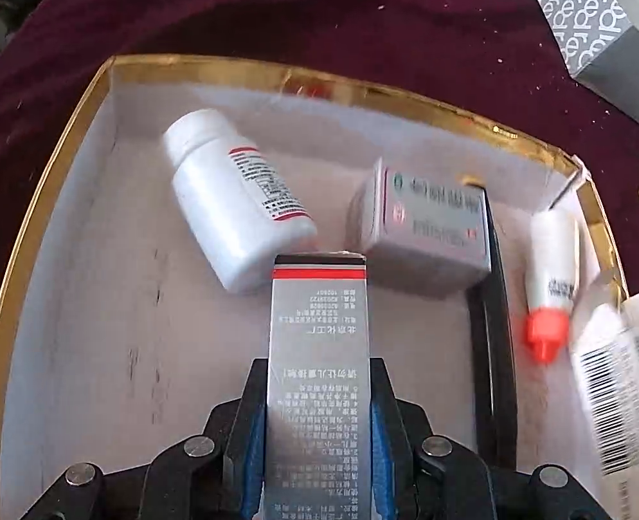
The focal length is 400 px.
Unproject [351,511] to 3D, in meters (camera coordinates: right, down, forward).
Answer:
(0.008, 0.058, 0.078)

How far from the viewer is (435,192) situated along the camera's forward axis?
137 millimetres

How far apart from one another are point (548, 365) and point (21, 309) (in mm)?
202

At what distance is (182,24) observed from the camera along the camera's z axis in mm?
168

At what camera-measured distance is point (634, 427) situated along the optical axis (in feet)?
0.37

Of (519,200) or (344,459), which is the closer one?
(344,459)

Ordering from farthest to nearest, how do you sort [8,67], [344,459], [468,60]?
[468,60], [8,67], [344,459]

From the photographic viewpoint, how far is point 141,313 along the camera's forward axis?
0.12 metres

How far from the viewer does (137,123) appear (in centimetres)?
13.9

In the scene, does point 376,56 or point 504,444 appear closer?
point 504,444

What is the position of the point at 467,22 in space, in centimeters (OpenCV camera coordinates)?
(12.5, -20.1, 27.3)

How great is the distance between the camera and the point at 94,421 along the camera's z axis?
0.336 feet

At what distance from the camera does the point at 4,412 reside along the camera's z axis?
0.08m

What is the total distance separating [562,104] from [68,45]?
0.35 metres

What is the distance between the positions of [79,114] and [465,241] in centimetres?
14.1

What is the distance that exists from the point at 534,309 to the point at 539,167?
0.225 feet

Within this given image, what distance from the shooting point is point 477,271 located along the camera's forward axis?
136 mm
